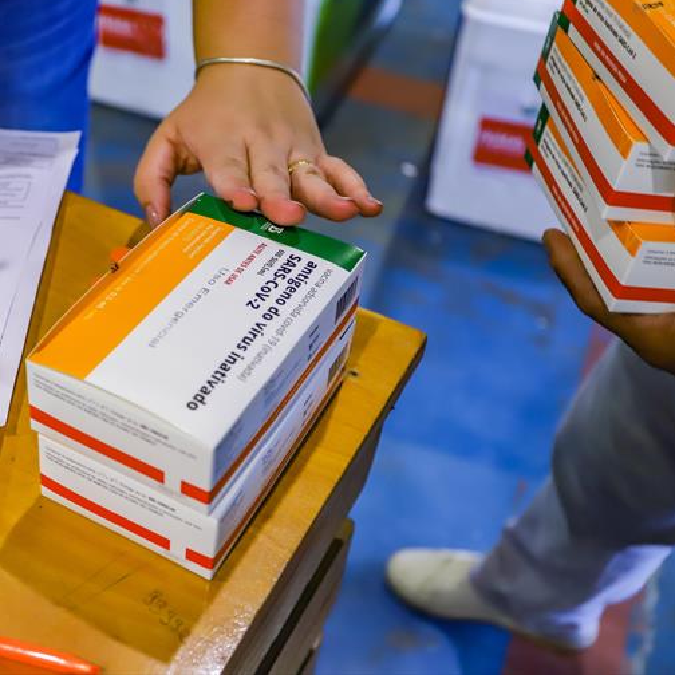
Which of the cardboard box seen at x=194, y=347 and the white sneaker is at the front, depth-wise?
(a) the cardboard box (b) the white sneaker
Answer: a
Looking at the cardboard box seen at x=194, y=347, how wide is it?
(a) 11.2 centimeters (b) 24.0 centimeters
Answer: a
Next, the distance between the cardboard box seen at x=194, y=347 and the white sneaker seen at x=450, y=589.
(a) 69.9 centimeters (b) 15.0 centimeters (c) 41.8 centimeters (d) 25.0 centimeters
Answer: a
